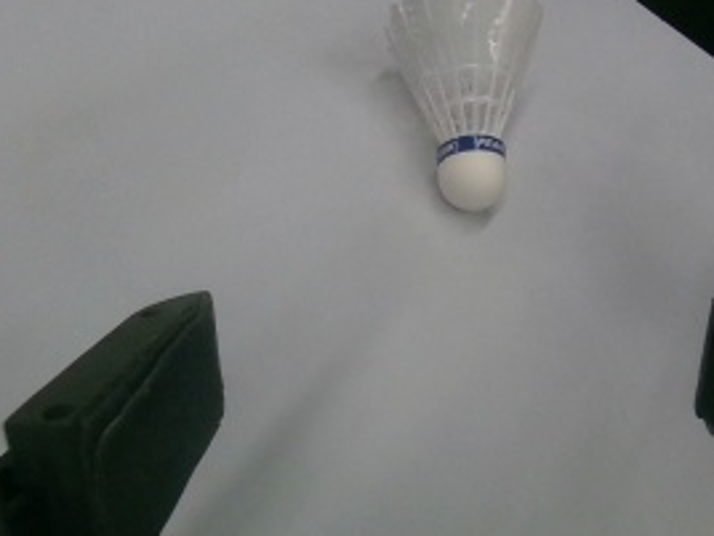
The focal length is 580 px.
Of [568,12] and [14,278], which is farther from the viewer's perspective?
[568,12]

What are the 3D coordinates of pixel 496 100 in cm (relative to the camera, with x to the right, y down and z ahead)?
(5.2, -6.3, 21.4)

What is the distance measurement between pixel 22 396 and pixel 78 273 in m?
0.037

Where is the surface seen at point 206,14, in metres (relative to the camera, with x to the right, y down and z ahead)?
(-0.061, -0.103, 0.243)

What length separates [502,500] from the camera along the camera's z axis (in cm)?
16.7

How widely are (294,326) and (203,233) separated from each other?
0.139ft

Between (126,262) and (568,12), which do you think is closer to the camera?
(126,262)

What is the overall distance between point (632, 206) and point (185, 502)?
0.216m

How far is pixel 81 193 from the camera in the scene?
0.186 metres

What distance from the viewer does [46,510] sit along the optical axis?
6.6 centimetres

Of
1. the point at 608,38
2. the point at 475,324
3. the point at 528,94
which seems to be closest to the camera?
the point at 475,324

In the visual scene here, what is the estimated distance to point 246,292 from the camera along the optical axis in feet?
0.598

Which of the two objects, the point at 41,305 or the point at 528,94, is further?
the point at 528,94

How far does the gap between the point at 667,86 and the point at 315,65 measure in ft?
0.665

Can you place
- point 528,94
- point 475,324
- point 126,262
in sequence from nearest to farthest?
point 126,262 < point 475,324 < point 528,94

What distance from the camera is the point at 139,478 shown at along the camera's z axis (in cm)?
7.2

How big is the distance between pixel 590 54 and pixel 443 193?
0.158m

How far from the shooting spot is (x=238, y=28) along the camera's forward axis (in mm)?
244

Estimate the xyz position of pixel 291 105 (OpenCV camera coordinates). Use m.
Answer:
(-0.025, -0.063, 0.229)

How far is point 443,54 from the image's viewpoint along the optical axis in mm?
213

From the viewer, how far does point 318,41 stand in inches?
9.97

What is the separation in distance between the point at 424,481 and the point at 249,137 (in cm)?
13.4

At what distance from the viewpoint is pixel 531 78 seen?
0.282 meters
